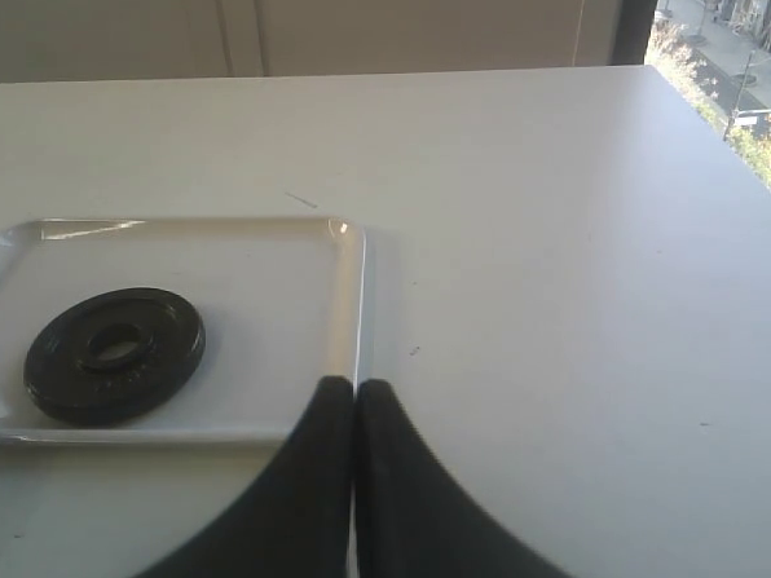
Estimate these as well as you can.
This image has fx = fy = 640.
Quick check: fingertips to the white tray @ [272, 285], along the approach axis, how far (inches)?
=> About 11.3 inches
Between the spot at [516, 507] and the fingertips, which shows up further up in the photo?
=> The fingertips
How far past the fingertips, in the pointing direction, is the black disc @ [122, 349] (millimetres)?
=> About 227 millimetres
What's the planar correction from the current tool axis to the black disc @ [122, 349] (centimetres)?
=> Left 13.1 centimetres, down 11.0 centimetres
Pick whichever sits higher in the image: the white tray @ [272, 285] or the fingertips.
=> The white tray @ [272, 285]
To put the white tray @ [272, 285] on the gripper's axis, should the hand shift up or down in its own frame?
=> Down
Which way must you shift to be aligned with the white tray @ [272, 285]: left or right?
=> Left
